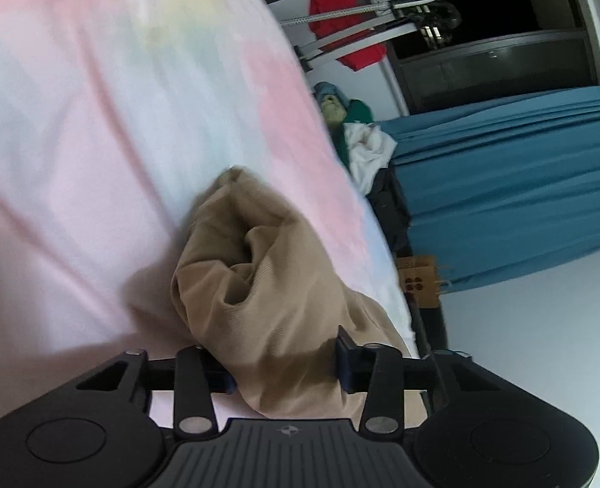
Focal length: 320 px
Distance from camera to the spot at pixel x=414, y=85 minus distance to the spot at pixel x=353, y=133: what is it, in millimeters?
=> around 360 millimetres
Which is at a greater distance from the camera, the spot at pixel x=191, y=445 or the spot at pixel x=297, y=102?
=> the spot at pixel x=297, y=102
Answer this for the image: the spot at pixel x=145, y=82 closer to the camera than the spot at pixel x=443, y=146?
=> yes
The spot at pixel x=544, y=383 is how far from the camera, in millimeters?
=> around 1275 millimetres
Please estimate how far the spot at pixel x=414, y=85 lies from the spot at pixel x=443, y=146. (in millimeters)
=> around 377 millimetres
